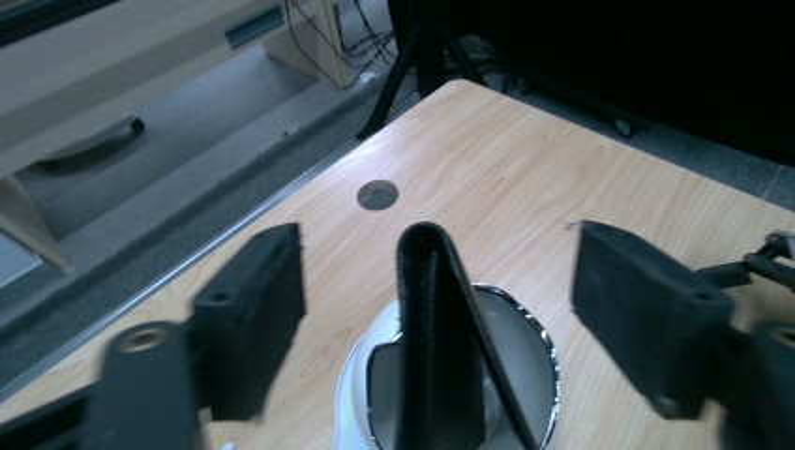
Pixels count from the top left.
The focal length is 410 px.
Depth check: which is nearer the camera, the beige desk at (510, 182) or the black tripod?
Of the beige desk at (510, 182) and the black tripod, the one in front from the camera's view is the beige desk.

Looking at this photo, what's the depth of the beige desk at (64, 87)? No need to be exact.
Seen from the camera, the beige desk at (64, 87) lies at a depth of 103 cm.

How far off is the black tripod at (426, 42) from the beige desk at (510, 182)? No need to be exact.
The black tripod at (426, 42) lies at a distance from the beige desk at (510, 182) of about 103 cm.

